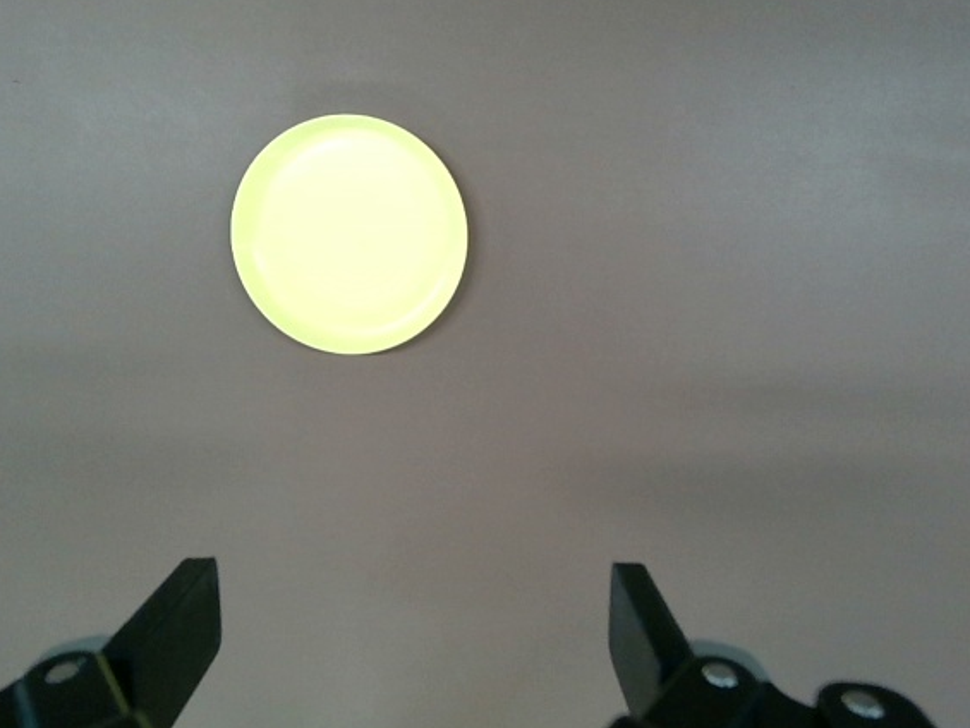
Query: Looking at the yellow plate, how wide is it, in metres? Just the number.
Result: 0.187
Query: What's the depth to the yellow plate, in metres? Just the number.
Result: 0.528
